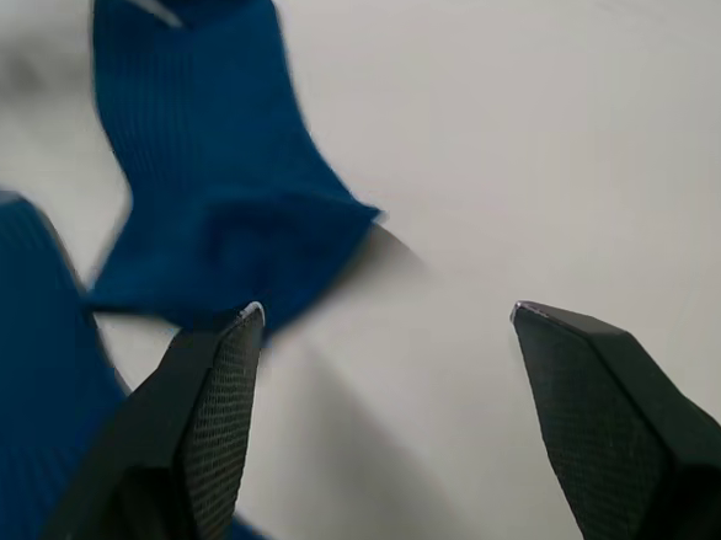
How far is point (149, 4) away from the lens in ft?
0.747

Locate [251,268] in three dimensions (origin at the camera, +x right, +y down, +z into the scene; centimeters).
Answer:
(-3.4, 0.0, 15.0)

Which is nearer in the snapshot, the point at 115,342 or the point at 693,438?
the point at 693,438

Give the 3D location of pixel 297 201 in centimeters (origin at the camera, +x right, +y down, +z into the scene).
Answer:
(-2.1, -2.3, 15.8)

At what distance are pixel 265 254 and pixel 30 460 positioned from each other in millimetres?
84

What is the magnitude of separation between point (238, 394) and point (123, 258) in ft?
0.319

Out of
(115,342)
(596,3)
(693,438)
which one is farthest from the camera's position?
(596,3)

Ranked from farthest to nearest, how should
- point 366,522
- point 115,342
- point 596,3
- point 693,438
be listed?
point 596,3, point 115,342, point 366,522, point 693,438

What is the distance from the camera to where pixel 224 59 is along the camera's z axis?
214 mm

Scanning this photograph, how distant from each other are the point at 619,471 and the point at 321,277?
0.323 ft

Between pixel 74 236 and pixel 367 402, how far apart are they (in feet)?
0.406

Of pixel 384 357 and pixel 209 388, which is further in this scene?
pixel 384 357

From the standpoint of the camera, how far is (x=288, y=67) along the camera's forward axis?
0.210 metres

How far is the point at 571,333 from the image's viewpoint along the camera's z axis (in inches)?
3.09

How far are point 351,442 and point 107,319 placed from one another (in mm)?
86

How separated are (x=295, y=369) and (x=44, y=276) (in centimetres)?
9.4

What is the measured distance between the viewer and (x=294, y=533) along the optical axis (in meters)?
0.110

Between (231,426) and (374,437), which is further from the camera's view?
(374,437)

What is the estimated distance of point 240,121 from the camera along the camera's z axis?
0.193m

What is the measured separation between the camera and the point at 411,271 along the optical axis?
5.78 inches

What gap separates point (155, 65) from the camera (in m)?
0.212

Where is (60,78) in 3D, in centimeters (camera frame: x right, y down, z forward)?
(-14.5, -9.3, 22.7)

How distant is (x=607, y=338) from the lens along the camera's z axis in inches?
2.94
